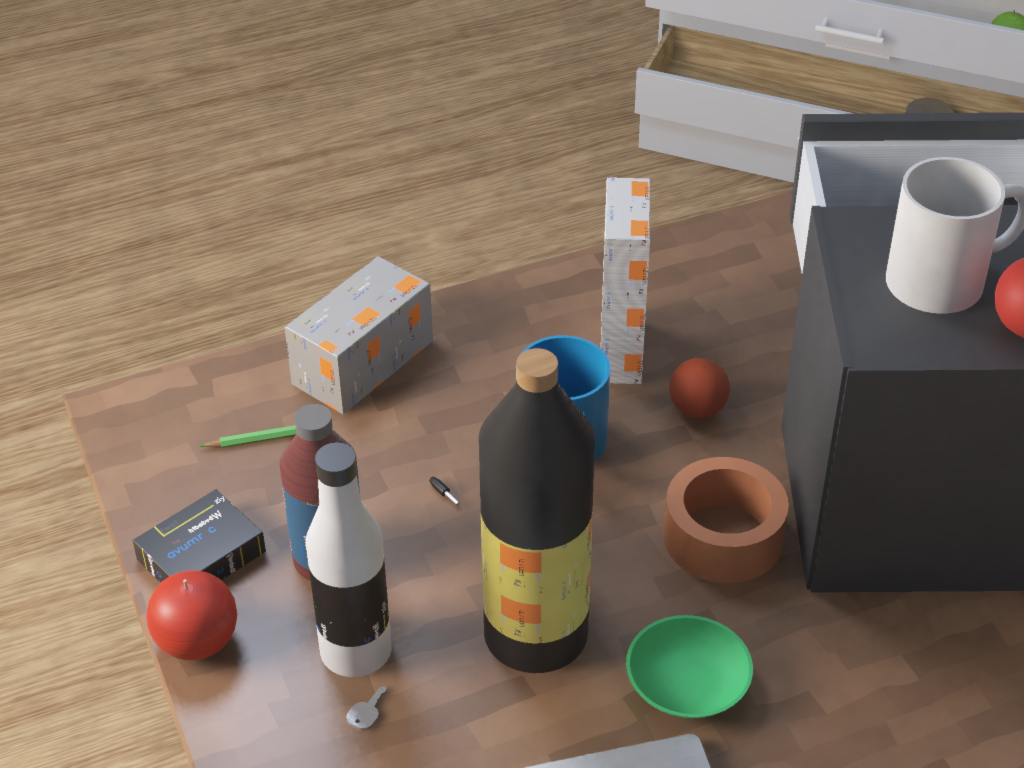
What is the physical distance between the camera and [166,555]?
5.093ft

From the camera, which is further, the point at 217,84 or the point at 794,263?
the point at 217,84

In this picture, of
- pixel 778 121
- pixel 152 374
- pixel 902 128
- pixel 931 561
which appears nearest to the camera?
pixel 931 561

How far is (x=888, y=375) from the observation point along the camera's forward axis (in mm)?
1375

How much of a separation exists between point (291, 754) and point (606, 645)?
0.906 feet

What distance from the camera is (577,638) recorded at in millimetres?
1487

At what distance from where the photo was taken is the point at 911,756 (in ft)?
4.70

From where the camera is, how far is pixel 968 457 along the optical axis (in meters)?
1.44

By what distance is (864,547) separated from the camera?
1.51 m

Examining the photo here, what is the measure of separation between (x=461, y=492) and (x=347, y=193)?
171.6 cm

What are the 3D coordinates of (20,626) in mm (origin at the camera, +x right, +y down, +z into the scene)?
(-698, 344, 2566)

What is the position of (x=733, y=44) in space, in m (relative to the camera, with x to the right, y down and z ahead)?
(0.407, -0.623, 3.320)

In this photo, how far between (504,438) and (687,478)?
0.30 m

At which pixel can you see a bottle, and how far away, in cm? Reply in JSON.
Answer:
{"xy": [536, 520], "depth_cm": 136.2}

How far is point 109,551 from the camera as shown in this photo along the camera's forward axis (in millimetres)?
2666

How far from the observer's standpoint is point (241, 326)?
3021 mm

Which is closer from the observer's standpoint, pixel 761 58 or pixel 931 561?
pixel 931 561

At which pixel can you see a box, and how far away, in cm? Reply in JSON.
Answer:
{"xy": [625, 277], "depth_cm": 164.7}

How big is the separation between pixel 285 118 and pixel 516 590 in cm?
217.5
